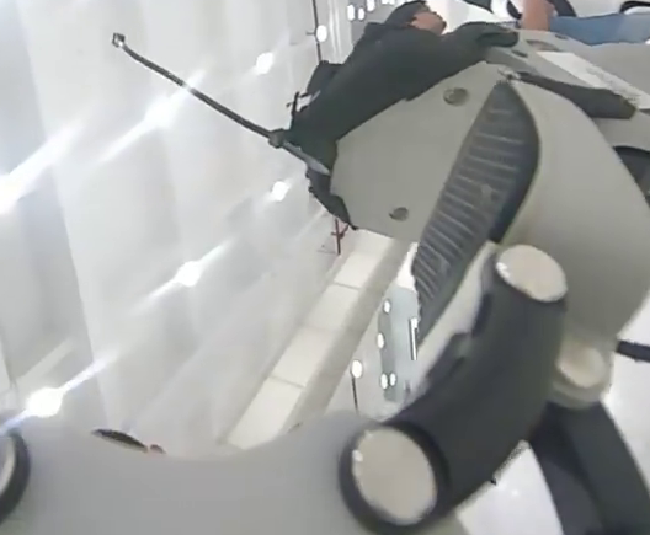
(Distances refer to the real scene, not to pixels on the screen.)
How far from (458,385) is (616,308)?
2.7 cm

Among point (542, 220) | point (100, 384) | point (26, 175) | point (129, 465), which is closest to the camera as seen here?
point (129, 465)

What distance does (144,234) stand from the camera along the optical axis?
229.93 inches

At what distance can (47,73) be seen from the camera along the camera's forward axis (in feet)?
14.438

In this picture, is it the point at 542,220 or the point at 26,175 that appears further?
the point at 26,175

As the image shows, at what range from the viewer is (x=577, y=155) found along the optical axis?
90 millimetres

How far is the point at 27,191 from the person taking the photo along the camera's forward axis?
15.145ft

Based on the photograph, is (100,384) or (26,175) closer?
(26,175)

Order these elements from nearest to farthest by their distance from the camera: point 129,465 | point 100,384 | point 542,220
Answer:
point 129,465
point 542,220
point 100,384

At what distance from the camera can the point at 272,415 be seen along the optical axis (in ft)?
24.225

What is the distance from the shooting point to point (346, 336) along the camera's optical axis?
7.734m

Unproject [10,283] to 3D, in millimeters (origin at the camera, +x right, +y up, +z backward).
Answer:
(-2930, -220, -4955)

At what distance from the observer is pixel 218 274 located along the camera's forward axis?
6.970 metres

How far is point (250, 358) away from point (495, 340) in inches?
302.40

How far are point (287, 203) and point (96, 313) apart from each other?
302.8 cm

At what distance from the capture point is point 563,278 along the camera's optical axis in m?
0.083

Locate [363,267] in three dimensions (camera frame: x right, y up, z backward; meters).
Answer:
(0.452, 0.078, -8.081)

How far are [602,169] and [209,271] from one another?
6.869 metres

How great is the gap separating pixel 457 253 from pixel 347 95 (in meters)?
0.067

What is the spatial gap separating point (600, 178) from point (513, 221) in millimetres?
15

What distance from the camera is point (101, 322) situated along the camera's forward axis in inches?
223.26

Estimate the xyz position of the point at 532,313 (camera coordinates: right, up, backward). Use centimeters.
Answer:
(2.4, -0.4, -8.0)

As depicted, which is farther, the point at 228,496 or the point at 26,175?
the point at 26,175
